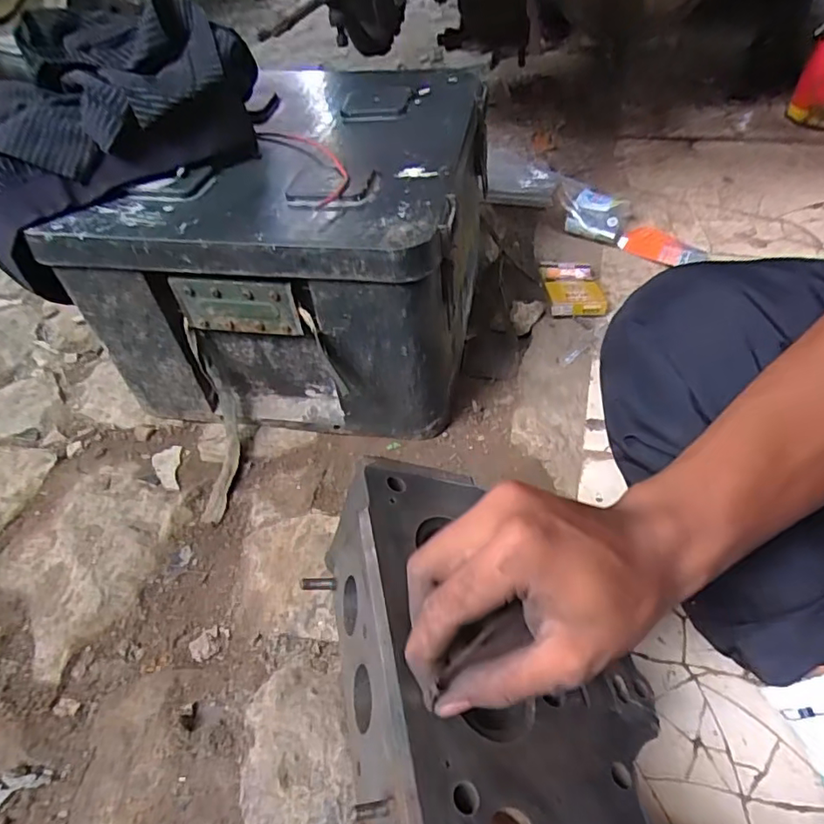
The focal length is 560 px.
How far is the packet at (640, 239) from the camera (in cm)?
79.8
